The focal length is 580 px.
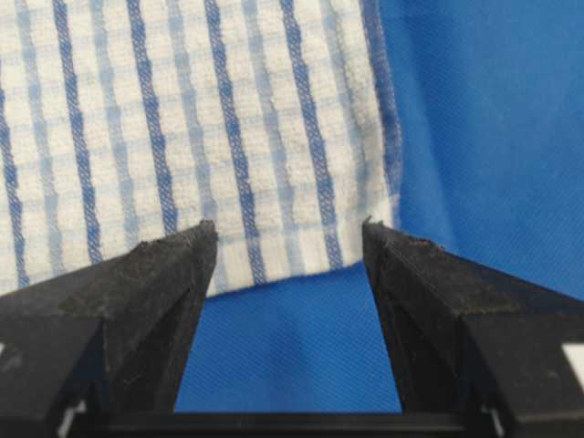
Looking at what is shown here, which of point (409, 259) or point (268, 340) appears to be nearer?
point (409, 259)

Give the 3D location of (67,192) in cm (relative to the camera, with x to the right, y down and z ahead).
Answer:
(-7.3, -0.8, 19.8)

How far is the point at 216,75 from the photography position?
0.662ft

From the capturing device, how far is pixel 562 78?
19.8 cm

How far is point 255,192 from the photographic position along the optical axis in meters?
0.197

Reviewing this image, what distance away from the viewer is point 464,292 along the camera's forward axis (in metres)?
0.095

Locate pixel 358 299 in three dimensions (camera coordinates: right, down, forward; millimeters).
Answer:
(25, 28, 192)

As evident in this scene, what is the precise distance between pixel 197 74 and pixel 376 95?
0.062m

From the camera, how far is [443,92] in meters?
0.198

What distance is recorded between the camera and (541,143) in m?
0.196

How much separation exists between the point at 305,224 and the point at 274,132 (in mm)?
33

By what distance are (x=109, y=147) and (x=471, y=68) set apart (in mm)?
127

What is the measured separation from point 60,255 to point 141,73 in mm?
69

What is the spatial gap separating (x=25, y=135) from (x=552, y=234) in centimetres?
18.2

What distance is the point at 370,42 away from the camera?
20.2cm

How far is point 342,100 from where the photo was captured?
0.656ft

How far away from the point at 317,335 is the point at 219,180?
0.062 meters

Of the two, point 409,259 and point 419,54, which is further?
point 419,54

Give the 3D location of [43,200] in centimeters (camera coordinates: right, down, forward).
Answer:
(-8.1, -0.5, 19.8)

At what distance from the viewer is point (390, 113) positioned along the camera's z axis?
199mm

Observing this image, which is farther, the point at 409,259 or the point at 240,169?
the point at 240,169
